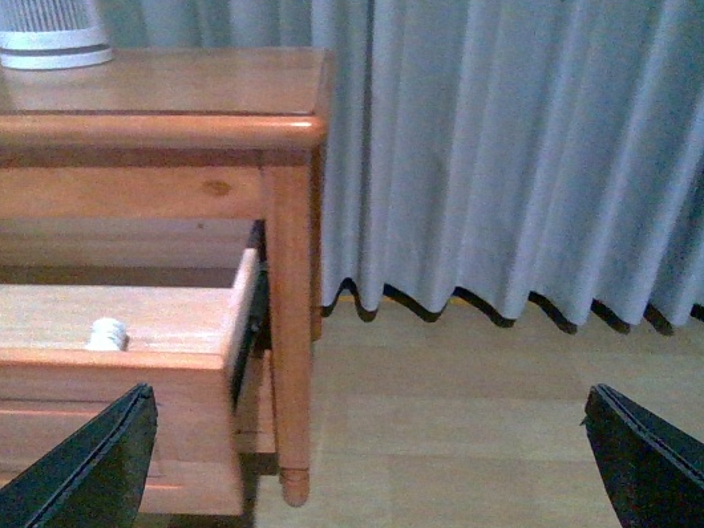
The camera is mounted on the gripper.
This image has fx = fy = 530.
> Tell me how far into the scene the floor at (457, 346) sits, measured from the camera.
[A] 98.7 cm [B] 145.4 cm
A
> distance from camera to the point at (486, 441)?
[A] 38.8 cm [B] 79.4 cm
B
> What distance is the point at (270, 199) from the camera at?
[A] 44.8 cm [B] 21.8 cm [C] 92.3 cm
A
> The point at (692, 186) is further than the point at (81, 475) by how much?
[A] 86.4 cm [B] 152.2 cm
A
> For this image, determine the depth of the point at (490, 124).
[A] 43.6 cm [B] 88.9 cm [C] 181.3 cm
B
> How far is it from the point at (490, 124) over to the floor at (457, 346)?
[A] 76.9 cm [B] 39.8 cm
B
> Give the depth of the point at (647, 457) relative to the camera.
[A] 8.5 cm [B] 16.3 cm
A
